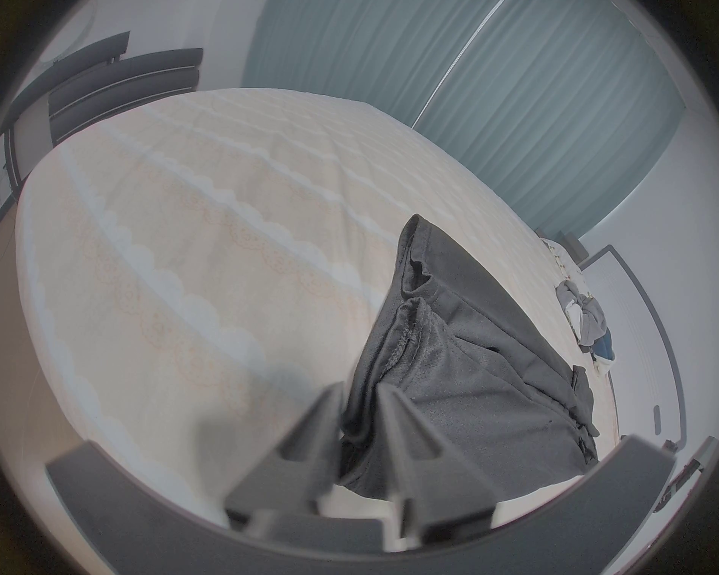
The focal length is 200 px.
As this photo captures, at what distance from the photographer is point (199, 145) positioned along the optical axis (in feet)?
0.47

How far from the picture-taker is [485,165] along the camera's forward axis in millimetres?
1144

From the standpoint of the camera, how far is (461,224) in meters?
0.31

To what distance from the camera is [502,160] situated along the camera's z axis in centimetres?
107.0

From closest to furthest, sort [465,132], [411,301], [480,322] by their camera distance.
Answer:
[411,301] → [480,322] → [465,132]

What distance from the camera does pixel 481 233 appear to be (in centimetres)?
34.0

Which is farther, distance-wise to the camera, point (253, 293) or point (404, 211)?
point (404, 211)

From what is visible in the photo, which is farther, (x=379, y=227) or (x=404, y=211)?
(x=404, y=211)

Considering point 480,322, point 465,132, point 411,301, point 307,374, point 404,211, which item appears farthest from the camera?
point 465,132

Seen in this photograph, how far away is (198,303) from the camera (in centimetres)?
8.4

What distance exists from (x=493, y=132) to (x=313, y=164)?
60.92 inches

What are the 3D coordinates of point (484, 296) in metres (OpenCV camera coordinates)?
(0.145, 0.011, 0.204)

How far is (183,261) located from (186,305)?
0.03 metres

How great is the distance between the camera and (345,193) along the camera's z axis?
0.20m

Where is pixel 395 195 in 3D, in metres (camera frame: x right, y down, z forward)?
(0.048, -0.125, 0.250)

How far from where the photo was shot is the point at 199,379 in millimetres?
69

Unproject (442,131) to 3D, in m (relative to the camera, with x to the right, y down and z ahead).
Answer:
(0.586, -1.103, 1.099)

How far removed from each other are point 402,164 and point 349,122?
203 millimetres

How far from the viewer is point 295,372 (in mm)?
91

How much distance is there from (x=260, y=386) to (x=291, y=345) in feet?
0.09

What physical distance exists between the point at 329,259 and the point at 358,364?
0.07m

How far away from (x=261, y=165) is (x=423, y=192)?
0.831 ft

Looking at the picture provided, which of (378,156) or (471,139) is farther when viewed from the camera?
(471,139)
